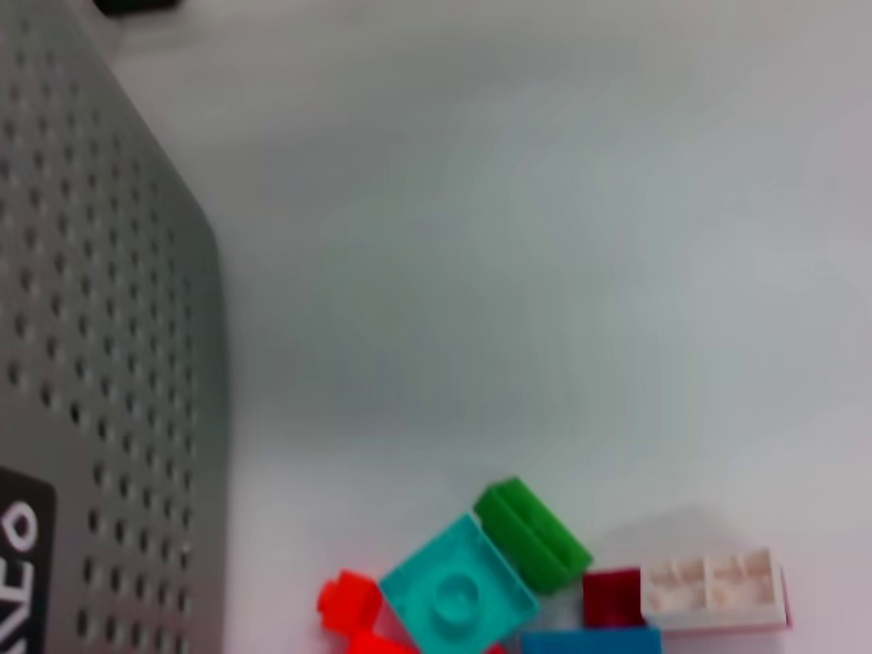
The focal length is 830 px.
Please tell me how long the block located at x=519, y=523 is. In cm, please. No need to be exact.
Approximately 3 centimeters
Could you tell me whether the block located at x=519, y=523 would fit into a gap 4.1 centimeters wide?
Yes
